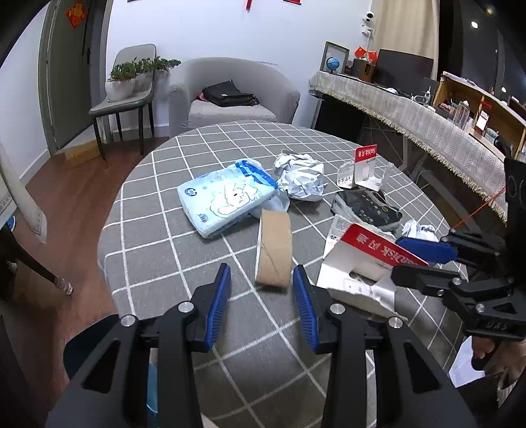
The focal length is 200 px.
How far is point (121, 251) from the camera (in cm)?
12.8
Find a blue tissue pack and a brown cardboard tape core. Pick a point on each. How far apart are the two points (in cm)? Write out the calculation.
Blue tissue pack: at (227, 198), depth ≈ 16.0 cm
Brown cardboard tape core: at (274, 250), depth ≈ 12.4 cm
Offset across the image ≈ 5.0 cm
Depth offset = 16.0 - 12.4 = 3.6 cm
Total distance = sqrt(offset across the image^2 + depth offset^2) = sqrt(5.0^2 + 3.6^2) = 6.2 cm
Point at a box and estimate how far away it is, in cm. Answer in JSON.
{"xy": [358, 267], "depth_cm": 13.9}
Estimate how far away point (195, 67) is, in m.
1.000
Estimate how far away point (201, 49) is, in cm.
106.5
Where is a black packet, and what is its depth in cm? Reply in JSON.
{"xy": [365, 207], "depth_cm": 17.9}
